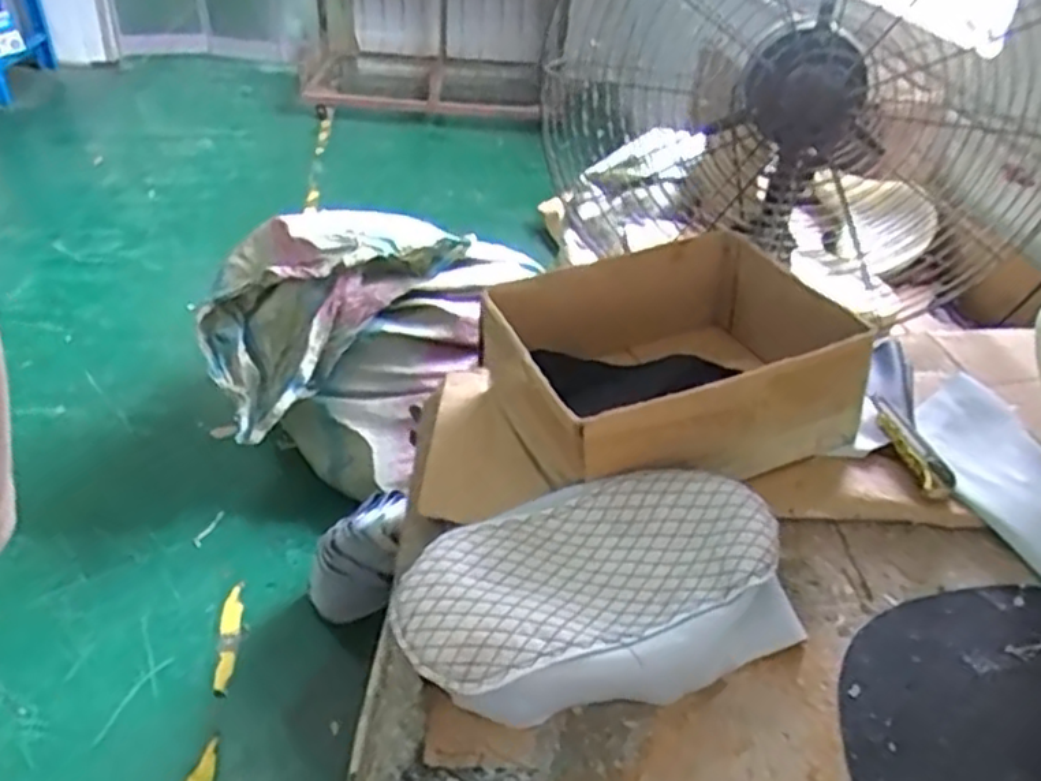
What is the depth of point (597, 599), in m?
0.663
